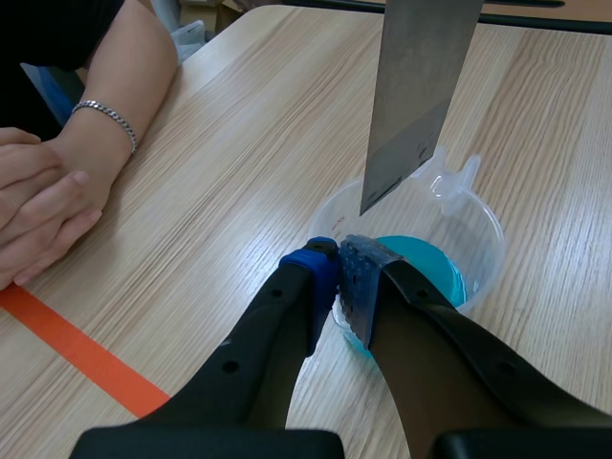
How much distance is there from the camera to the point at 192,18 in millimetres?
1894

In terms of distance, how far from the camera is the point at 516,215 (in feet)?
0.936

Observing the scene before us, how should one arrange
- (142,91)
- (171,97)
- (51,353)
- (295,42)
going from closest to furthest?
1. (51,353)
2. (142,91)
3. (171,97)
4. (295,42)

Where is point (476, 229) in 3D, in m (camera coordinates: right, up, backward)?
(0.087, 0.004, -0.194)

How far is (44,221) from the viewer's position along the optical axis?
0.272 metres

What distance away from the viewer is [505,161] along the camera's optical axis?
0.320 metres

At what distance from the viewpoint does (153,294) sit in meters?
0.289

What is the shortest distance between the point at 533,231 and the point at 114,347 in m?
0.315

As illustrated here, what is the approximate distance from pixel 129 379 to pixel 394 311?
224 millimetres

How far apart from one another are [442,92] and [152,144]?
35.8 centimetres

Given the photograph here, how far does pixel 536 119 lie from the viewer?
346 mm

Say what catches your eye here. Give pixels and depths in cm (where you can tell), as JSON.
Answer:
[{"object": "plate", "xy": [417, 97], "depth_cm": 11.2}, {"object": "beaker", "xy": [482, 225]}]

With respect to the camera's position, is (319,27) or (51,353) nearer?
(51,353)

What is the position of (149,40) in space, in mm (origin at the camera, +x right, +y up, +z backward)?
(-191, 236, -447)

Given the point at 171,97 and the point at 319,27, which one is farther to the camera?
the point at 319,27

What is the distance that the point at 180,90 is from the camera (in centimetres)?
46.2

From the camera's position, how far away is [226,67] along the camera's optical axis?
480 mm

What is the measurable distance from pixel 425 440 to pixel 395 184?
3.61 inches
